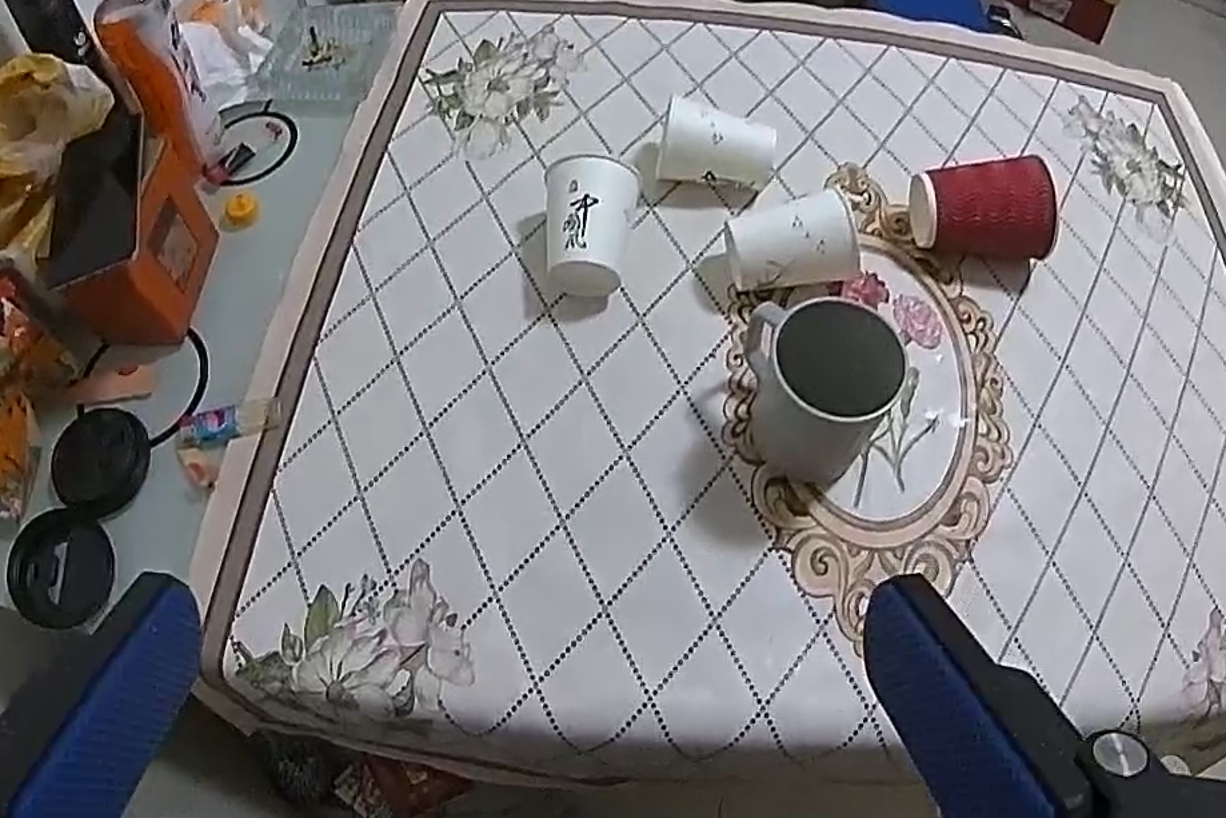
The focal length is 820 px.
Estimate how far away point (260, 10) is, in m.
0.762
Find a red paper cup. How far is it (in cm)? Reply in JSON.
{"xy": [998, 210], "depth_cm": 53.6}
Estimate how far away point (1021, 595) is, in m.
0.442
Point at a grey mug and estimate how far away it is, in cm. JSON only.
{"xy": [827, 359], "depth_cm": 46.6}
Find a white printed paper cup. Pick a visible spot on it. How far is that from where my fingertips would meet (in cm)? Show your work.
Where the fingertips would meet: pixel (523, 550), depth ≈ 13.1 cm
White printed paper cup: pixel (590, 198), depth ≈ 56.7 cm
Ahead = object depth − fingertip depth = 56.7 − 13.1 = 43.6 cm
Right of the fingertips ≈ 4.6 cm
Down from the fingertips ≈ -13.2 cm
Total distance = √(ahead² + right² + down²) = √(43.6² + 4.6² + (-13.2)²) = 45.8 cm
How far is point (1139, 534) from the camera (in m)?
0.449
